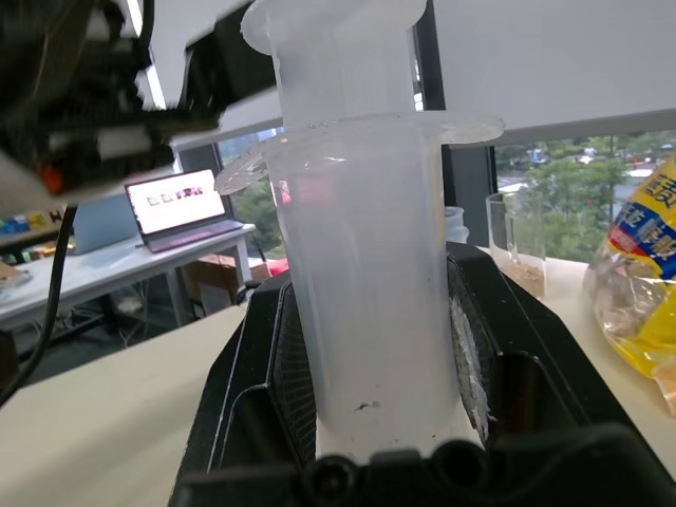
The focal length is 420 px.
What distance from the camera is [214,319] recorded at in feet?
1.97

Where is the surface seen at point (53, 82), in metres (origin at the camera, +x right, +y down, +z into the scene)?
(-0.073, -0.045, 0.108)

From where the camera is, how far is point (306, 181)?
75 mm

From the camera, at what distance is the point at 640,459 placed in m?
0.05

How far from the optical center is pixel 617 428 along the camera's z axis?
0.188ft

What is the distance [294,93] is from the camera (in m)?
0.08

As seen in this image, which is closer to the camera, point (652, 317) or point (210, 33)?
point (210, 33)

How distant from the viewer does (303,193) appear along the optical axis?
7.6 cm

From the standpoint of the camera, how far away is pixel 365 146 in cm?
7.1

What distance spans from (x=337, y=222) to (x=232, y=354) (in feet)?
0.09

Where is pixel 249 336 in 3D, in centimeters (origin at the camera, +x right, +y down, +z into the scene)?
(-1.4, 1.4, 7.1)

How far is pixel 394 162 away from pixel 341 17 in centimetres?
2.7

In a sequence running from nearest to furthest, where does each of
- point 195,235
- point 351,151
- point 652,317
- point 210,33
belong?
point 351,151 → point 210,33 → point 652,317 → point 195,235

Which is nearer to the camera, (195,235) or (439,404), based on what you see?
(439,404)

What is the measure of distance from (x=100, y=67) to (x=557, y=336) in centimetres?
13.7

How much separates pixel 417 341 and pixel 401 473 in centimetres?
2.8

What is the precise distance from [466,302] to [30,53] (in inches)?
4.71

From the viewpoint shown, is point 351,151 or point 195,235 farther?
point 195,235

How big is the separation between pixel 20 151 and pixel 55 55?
3.5 centimetres

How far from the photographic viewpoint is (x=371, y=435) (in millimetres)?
85

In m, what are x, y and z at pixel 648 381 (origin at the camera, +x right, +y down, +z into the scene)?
(0.231, 0.094, 0.306)

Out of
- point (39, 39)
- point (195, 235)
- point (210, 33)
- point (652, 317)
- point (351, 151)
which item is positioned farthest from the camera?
point (195, 235)

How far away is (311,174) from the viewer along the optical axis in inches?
2.91
